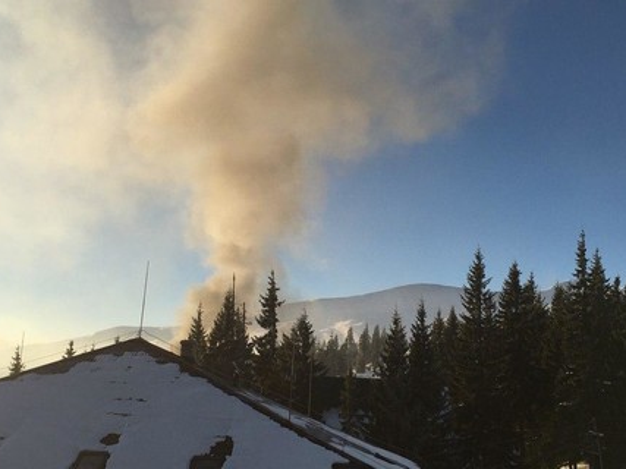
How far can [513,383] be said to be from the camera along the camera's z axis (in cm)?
3968

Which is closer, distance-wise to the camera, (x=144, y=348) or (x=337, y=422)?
(x=144, y=348)

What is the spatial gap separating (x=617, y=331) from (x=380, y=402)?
1753 centimetres

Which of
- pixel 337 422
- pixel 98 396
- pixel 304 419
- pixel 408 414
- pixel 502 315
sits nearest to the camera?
pixel 98 396

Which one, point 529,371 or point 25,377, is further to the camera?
point 529,371

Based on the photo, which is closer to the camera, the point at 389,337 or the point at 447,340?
the point at 389,337

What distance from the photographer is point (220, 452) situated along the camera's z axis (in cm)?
1601

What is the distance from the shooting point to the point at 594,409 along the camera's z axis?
37.6 metres

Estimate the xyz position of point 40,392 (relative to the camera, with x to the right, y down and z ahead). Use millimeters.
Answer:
(-8607, 4975, 18209)

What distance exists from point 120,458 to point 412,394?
2499 cm

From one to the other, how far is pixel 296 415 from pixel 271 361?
1405 inches

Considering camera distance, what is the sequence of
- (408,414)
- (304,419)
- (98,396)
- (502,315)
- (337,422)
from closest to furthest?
1. (98,396)
2. (304,419)
3. (408,414)
4. (502,315)
5. (337,422)

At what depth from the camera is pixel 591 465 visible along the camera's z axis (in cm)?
3802

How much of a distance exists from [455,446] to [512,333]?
946 cm

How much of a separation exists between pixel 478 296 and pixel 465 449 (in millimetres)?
12522

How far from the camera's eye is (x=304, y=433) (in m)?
17.1

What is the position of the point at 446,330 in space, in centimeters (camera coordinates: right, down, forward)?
(1516, 1092, 6591)

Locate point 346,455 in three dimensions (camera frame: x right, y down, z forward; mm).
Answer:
(972, 6380, 16740)

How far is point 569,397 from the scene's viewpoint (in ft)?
125

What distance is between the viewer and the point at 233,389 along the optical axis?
18.6m

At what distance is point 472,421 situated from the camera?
38.2 m

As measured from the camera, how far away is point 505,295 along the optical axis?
4391cm

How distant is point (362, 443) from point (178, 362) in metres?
8.08
